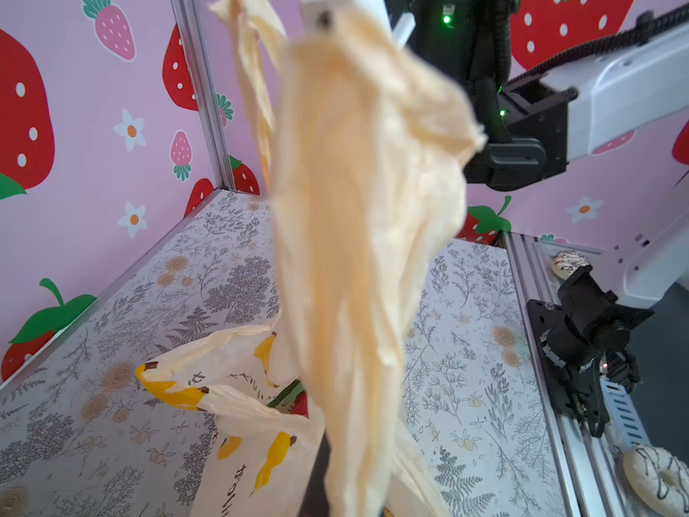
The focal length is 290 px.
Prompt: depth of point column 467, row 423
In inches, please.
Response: 15.2 inches

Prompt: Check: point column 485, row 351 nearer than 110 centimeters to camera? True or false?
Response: true

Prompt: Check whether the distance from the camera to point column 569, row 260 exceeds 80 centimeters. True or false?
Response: false

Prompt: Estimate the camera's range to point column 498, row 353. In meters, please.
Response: 0.468 meters

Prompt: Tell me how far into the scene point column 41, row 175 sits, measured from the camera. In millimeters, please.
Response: 407 millimeters

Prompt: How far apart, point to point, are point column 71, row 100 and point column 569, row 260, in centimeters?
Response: 90.4 centimeters

